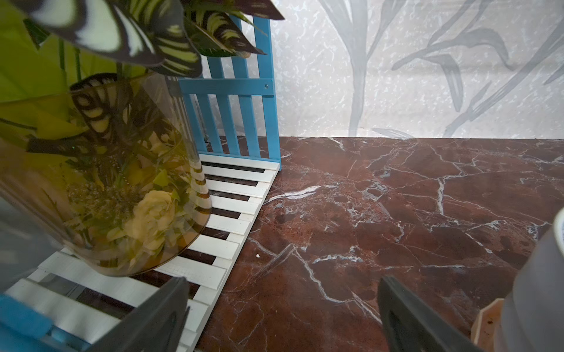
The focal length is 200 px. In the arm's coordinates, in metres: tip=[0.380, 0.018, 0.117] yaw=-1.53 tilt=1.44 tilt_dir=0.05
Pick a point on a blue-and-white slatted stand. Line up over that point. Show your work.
Blue-and-white slatted stand: at (87, 323)
Where the gripper would land: below the picture
Error right in the picture: about -0.173 m
Error up in the picture: about 0.023 m
Picture right, in the arm's axes = (cos(yaw), sin(yaw)) = (cos(-1.53), sin(-1.53)) = (0.041, -0.999)
Picture up, in the arm's axes = (-sin(yaw), cos(yaw)) = (0.999, 0.041)
Move = error right * picture right + error up * picture up = -0.173 * (0.041, -0.999) + 0.023 * (0.999, 0.041) = (0.016, 0.174) m
Target = tip + move = (0.380, 0.018) + (0.016, 0.174) = (0.396, 0.192) m
Length of the move = sqrt(0.016^2 + 0.174^2) = 0.175 m
Lined up before moving (within 0.02 m)? 0.175 >= 0.02, so no
